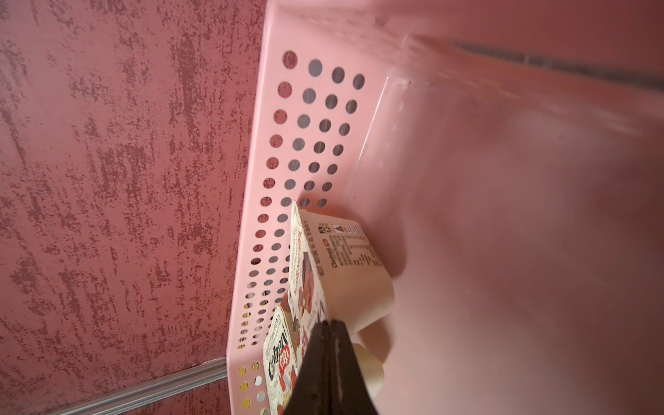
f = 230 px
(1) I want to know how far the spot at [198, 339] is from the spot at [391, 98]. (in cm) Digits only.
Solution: 64.7
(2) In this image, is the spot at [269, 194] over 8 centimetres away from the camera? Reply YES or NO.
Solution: YES
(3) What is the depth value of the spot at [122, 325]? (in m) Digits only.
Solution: 0.432
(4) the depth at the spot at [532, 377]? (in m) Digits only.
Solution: 0.089
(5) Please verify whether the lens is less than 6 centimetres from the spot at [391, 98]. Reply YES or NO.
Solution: NO
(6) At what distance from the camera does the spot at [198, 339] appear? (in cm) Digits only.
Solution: 55.4
